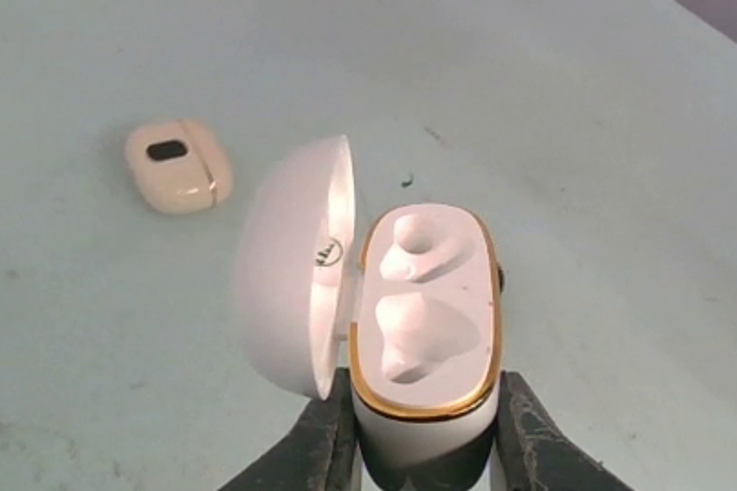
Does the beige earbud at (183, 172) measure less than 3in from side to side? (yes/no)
Yes.
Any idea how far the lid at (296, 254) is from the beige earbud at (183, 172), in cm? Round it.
~29cm.
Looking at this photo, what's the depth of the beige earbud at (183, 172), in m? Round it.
~0.37m.
